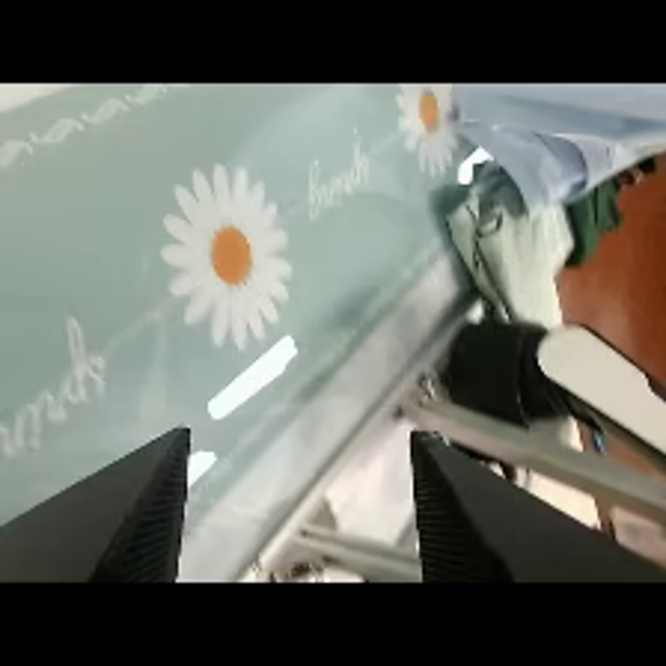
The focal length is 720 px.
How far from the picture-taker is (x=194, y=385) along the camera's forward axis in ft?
1.504

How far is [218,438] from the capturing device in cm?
47.5

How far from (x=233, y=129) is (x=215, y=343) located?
0.481 feet

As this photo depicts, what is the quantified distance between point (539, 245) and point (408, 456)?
31.4 cm

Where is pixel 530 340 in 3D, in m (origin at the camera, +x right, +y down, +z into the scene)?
(0.200, -0.004, 0.647)

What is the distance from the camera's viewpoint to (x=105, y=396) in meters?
0.407

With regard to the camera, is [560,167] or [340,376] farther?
[560,167]

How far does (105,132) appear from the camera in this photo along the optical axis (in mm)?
407

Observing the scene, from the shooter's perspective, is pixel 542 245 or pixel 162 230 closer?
pixel 162 230

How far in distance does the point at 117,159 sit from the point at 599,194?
832 mm

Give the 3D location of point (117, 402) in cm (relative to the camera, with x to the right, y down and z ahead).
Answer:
(-11.1, 3.4, 41.3)

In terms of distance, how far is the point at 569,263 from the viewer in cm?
101.6

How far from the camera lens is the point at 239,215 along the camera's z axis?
490 millimetres

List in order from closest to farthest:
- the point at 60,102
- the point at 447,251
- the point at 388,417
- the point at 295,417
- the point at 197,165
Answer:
1. the point at 60,102
2. the point at 197,165
3. the point at 295,417
4. the point at 388,417
5. the point at 447,251

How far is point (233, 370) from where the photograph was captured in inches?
19.12

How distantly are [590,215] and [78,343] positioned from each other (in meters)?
0.829

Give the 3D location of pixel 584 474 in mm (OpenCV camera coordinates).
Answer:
(193, 92, 504)

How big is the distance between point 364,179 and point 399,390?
186 millimetres

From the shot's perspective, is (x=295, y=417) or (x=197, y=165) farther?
(x=295, y=417)

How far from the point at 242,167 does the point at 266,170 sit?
24 mm

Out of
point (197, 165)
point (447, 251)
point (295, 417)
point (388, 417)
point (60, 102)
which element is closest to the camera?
point (60, 102)

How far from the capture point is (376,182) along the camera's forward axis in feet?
2.033

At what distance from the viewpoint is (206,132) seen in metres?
0.467
